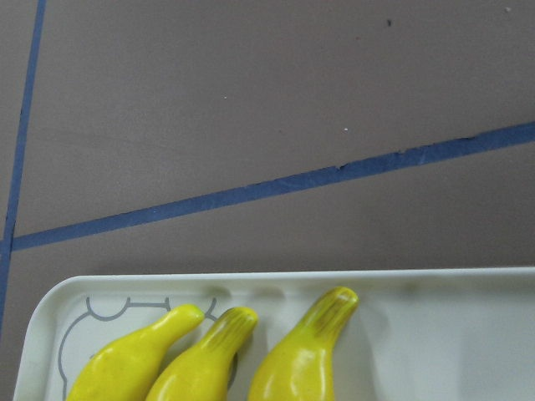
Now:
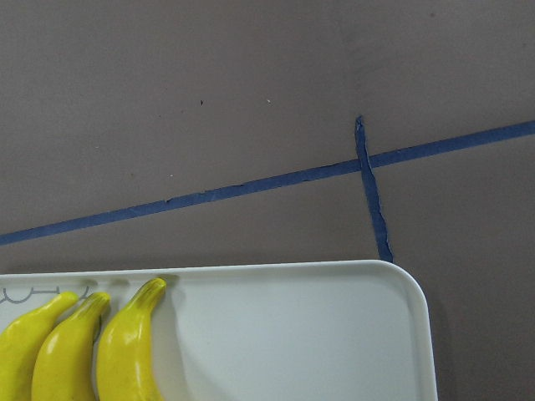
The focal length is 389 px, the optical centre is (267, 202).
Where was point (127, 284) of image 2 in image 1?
[280, 296]
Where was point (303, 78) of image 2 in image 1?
out of view
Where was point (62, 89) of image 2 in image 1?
[175, 29]
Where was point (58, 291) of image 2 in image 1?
[167, 305]
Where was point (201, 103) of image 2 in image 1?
[389, 23]
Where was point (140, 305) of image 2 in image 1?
[319, 332]
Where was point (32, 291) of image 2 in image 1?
[128, 304]
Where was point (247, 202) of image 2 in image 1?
[488, 164]
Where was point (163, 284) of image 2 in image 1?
[355, 298]
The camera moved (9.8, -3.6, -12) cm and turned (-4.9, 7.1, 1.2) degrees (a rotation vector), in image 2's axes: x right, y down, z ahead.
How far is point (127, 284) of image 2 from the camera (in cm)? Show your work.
Match in image 1: (280, 296)
Lens distortion: small
With the camera's turn undone = (280, 296) rotated by (4.9, -7.1, -1.2) degrees = (233, 262)
Shift in x = 233 - 127 = 106 px
Pixels from centre = 233 - 267 = -34 px
Depth = (focal length * move right - pixels from centre * move ahead) / shift = (389 * 9.8 - (-34) * (-12)) / 106 = (3812.2 - 408) / 106 = 3404.2 / 106 = 32.1 cm
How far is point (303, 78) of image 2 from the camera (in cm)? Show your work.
Match in image 1: out of view, so can't triangulate
Estimated depth ~ 32.6 cm
